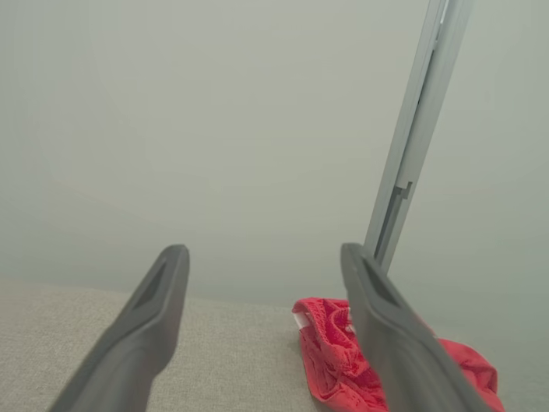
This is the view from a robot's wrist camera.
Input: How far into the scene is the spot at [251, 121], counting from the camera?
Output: 26.1 inches
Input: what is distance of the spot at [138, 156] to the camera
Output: 25.6 inches
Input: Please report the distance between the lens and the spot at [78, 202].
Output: 25.7 inches
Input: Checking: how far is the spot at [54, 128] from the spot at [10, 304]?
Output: 13.2 inches
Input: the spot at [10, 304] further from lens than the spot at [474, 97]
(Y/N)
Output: N
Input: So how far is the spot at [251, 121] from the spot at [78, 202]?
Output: 13.0 inches
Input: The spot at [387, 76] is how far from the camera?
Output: 26.9 inches
